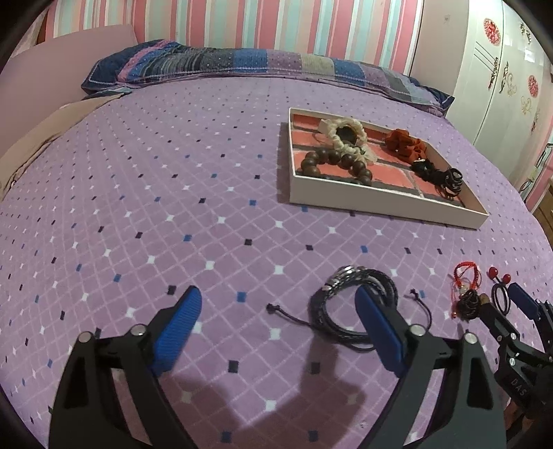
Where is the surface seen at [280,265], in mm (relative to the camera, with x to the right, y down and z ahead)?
(3, 30, 167)

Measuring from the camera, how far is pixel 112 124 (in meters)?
0.385

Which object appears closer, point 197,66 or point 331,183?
point 331,183

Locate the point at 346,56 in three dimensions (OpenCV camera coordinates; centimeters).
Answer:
(52.9, -129.7, 117.0)

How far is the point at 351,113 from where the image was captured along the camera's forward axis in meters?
0.490

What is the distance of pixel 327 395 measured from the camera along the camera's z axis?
0.101 m

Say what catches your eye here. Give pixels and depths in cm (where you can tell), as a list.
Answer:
- patchwork pillow (259,65): 78.2 cm
- black leather bracelet (349,304)
- white tray (380,204): 21.3 cm
- wooden bead bracelet (331,162)

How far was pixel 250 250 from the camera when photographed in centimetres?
17.4

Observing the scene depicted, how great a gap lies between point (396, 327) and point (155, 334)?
0.097 m

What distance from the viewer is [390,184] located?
0.897 ft

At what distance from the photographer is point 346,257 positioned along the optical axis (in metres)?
0.179

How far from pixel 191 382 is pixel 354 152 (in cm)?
32.5

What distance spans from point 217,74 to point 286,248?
38.85 inches

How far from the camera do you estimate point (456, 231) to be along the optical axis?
22.5cm

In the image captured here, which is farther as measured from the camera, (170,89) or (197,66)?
(197,66)

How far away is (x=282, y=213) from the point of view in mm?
209

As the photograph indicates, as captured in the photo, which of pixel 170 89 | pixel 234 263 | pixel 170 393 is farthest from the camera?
pixel 170 89

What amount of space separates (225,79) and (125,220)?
0.827 meters
